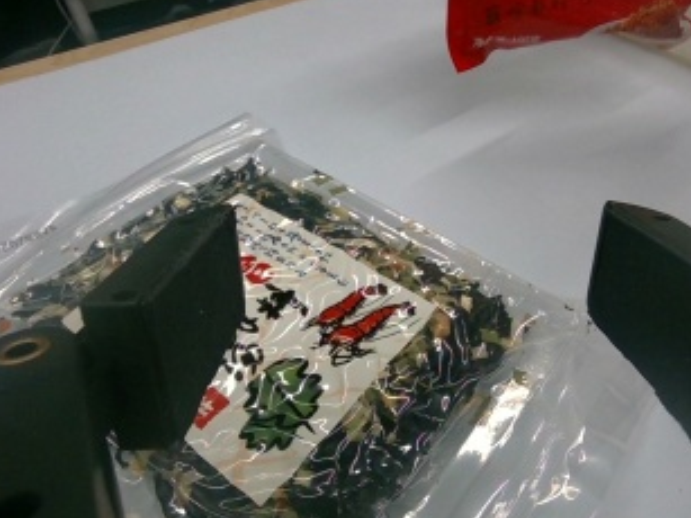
Measured from the camera, the bag at (x=327, y=345) is 18.9 centimetres away.
From the viewpoint of this photo, the surface at (x=28, y=404) is 6.4 centimetres away.
The surface at (x=196, y=208) appears at a camera distance of 25.0 centimetres.
